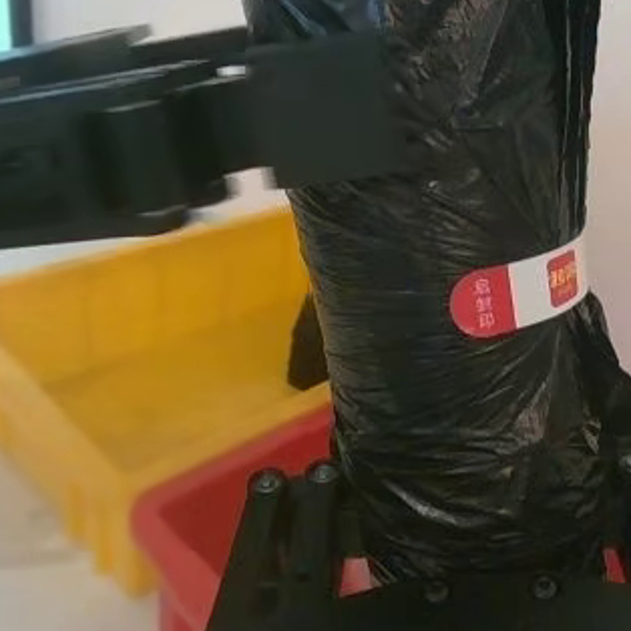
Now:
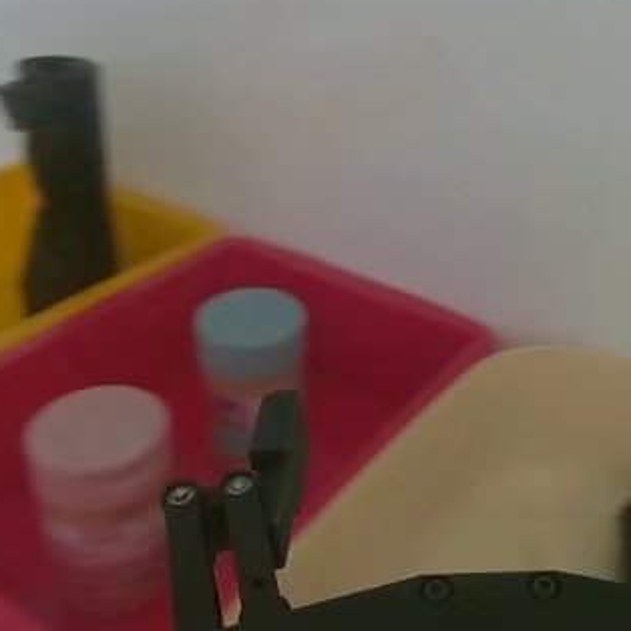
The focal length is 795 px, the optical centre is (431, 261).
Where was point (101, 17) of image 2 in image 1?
hidden
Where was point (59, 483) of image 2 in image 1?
hidden
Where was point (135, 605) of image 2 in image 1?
out of view
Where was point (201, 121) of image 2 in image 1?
hidden
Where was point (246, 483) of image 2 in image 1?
on the gripper
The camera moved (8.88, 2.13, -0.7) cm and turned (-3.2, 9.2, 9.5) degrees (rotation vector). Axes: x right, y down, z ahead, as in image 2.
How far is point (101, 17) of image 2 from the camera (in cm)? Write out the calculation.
In image 1: hidden, so can't triangulate
Depth by eye ≈ 46.9 cm
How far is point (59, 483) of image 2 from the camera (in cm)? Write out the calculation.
In image 1: hidden, so can't triangulate
Depth by eye ≈ 27.6 cm
